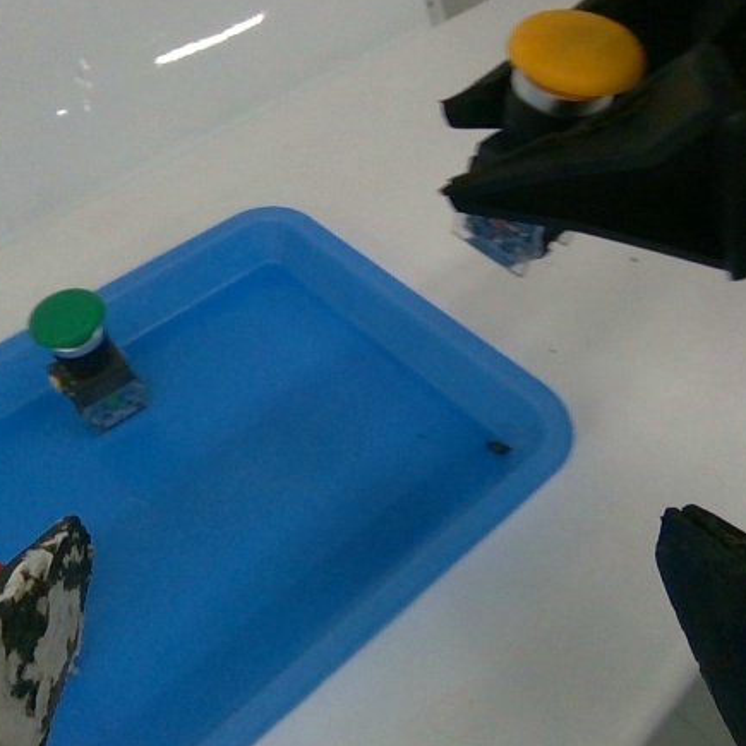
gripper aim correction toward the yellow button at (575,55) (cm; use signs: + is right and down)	[+6.1, -5.1]
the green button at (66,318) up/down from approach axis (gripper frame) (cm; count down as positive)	+7.5
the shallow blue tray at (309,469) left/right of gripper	left
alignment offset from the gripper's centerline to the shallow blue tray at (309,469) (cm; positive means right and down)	[-1.4, +15.3]
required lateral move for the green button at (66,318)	left
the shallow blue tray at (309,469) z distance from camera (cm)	35.8
